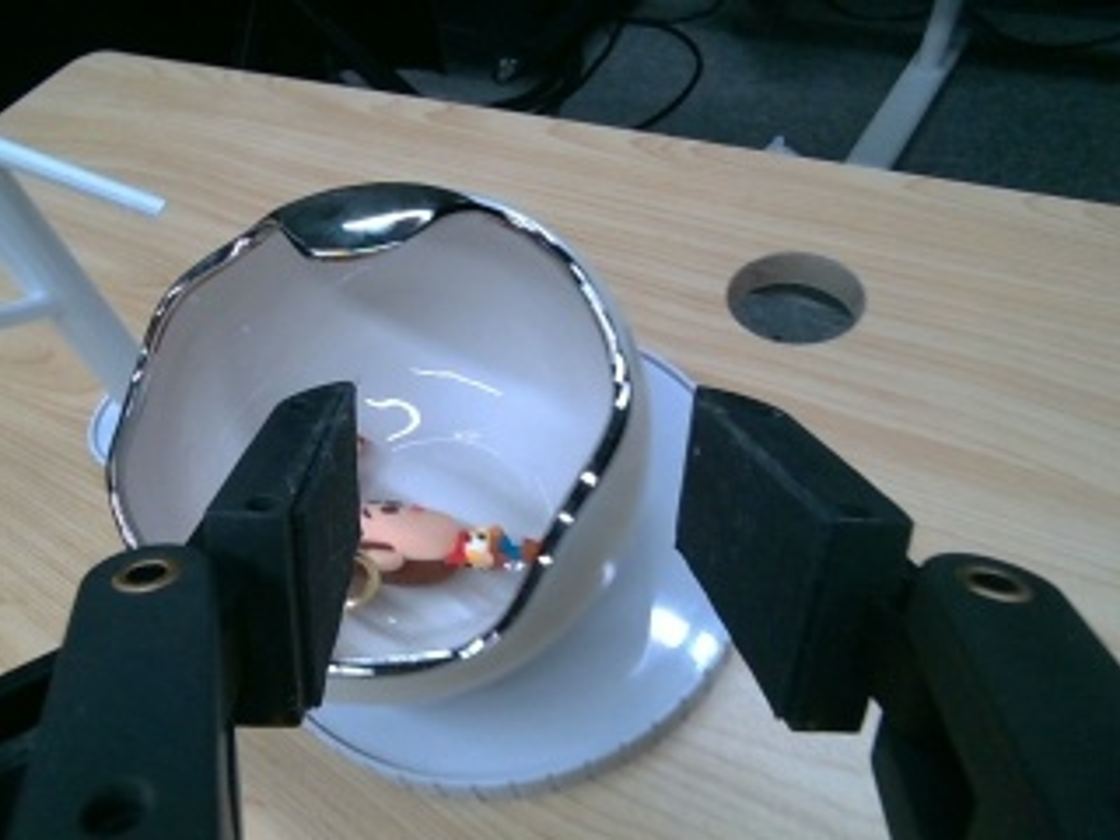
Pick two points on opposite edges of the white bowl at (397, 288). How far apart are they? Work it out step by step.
Physical size: about 13.3 cm
Edges: (189, 271), (601, 590)
Size in the image = sqrt((601 - 189)^2 + (590 - 271)^2) = 521 px
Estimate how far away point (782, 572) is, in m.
0.079
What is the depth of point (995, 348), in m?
0.260
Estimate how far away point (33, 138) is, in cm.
50.2
